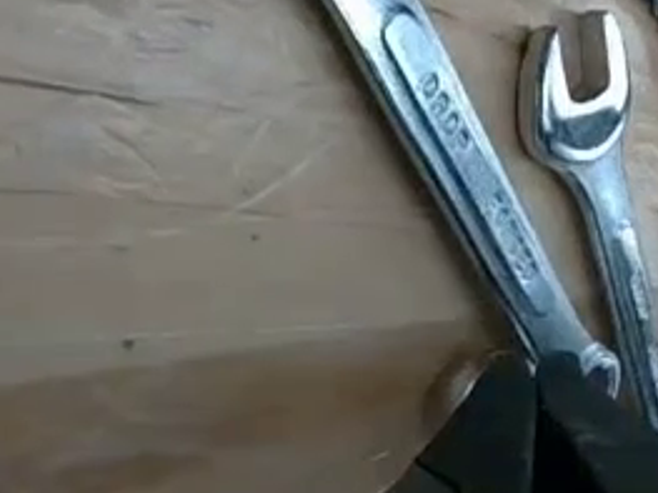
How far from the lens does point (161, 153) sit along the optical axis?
77mm

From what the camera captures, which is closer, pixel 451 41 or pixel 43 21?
pixel 43 21

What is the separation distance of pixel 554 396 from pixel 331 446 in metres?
0.027

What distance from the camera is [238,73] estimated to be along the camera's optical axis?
8.0 cm

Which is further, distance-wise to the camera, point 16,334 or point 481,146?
point 481,146

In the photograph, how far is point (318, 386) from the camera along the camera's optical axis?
9.4 cm

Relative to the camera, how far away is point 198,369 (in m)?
0.084

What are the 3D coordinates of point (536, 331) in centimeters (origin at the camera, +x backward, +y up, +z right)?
(-10.9, -1.2, 2.9)

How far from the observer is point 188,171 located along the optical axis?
0.079m

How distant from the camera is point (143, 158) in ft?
0.251

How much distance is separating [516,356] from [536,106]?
0.117ft

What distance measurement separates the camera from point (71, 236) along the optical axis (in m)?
0.074

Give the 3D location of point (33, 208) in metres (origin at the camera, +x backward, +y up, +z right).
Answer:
(-0.072, 0.003, -0.024)

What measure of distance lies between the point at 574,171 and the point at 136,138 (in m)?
0.059

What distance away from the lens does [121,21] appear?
73mm

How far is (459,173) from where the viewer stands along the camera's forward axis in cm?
9.5

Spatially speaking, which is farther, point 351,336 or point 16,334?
point 351,336

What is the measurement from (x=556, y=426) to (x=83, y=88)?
2.16 inches

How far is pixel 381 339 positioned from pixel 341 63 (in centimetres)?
3.3

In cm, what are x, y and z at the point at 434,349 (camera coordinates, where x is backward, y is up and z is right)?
(-10.3, -1.3, 1.4)
